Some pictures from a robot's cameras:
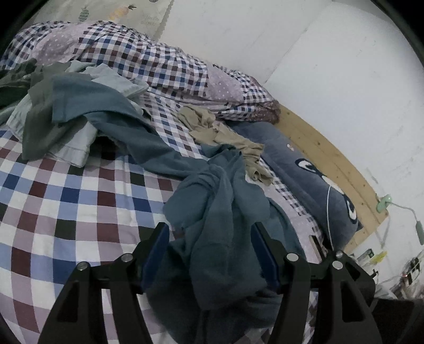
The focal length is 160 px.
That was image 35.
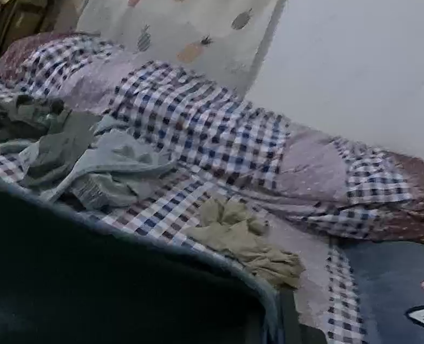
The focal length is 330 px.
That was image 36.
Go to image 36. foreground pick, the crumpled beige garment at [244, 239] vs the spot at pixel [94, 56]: the crumpled beige garment at [244, 239]
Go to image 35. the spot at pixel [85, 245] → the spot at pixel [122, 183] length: 10.9 cm
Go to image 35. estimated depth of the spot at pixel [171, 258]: 14.6 cm
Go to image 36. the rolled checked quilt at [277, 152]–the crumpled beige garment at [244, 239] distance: 42.1 cm
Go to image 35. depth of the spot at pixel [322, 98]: 89.9 cm
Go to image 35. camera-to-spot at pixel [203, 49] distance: 88.1 cm
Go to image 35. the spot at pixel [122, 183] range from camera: 20.9 cm
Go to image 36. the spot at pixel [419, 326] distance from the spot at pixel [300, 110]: 110.5 cm
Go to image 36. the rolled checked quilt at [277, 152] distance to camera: 111.5 cm
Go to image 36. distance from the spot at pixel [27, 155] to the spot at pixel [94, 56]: 69.7 cm
